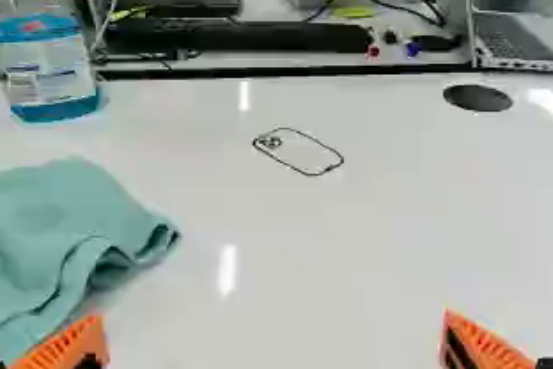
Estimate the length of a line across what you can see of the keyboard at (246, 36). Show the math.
True size ≈ 43.3 cm
Edges: (107, 35), (371, 37)
Size in the image = sqrt((371 - 107)^2 + (37 - 35)^2) = 264 px
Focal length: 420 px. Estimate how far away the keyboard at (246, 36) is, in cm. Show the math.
Depth = focal length * true size / size in the image = 420 * 43.3 / 264 = 68.9 cm
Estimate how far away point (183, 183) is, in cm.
42.1
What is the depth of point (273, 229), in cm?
36.4
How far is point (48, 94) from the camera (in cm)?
50.8
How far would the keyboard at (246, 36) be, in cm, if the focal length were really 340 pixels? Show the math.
Depth = focal length * true size / size in the image = 340 * 43.3 / 264 = 55.8 cm
